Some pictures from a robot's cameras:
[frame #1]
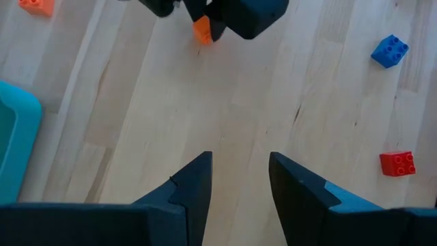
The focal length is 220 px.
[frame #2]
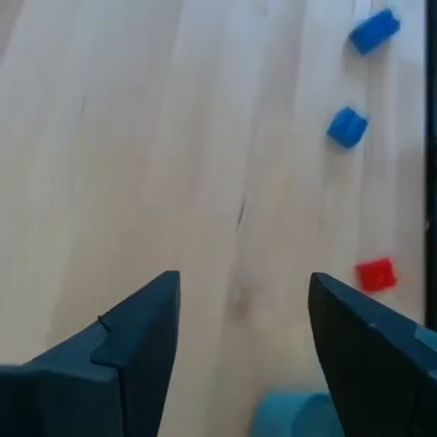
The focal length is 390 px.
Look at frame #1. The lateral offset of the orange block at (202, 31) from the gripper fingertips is 1.4 inches left.
